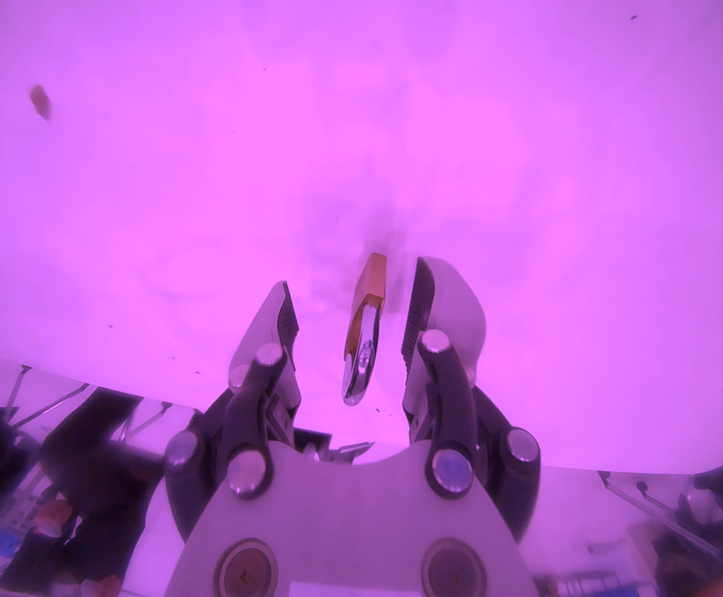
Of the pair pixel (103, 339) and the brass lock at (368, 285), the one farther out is pixel (103, 339).
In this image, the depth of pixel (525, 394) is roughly 186 mm.
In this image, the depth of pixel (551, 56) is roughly 81 mm.
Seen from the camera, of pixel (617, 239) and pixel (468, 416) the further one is pixel (617, 239).
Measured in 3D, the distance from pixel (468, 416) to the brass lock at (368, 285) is 61 mm.
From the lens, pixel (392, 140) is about 103 mm away.
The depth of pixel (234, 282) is 155 mm.
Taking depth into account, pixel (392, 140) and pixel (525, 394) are 188 mm apart.
